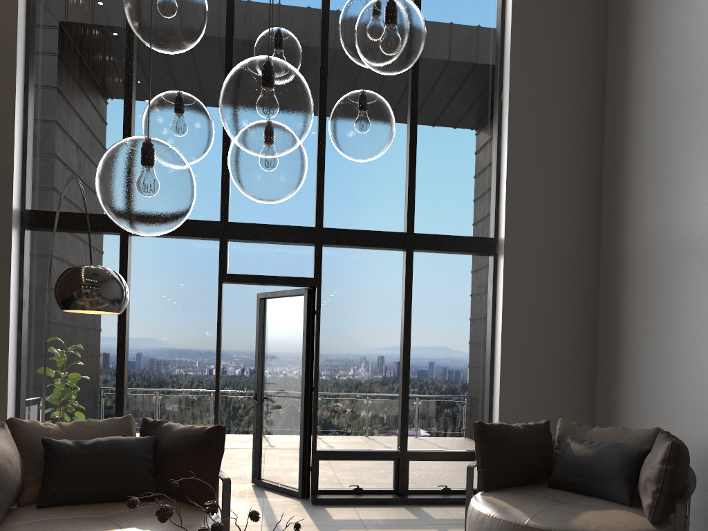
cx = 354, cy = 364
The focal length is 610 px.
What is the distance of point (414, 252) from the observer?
5.78m

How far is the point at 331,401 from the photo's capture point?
18.7 ft

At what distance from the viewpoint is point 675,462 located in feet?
11.6

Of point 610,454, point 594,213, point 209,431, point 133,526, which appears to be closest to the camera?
point 133,526

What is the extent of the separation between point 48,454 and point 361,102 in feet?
9.05

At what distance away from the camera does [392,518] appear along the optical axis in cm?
503

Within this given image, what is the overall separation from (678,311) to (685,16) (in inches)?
89.4

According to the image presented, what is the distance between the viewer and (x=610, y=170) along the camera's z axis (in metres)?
5.62

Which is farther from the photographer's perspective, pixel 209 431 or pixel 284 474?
pixel 284 474

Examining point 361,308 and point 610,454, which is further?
point 361,308

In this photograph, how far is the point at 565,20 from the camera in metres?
5.69

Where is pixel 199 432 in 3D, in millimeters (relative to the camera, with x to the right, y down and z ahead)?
(-948, 420, 3713)

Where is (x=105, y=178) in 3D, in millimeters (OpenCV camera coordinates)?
(-580, -432, 1412)

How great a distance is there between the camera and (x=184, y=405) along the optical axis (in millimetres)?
5505

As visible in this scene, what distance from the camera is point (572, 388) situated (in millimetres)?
5734

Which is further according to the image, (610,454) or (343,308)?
(343,308)

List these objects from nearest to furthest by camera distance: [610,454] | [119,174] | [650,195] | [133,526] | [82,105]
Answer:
[119,174] < [133,526] < [610,454] < [650,195] < [82,105]

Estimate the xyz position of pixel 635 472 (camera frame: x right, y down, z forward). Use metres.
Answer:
(1.85, 0.71, 3.98)

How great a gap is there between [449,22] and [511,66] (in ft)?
2.55

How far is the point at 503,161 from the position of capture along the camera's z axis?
5.70 meters

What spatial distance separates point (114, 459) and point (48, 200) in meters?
2.92

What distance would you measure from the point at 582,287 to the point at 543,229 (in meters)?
0.66

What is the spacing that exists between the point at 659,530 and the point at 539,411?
7.31ft
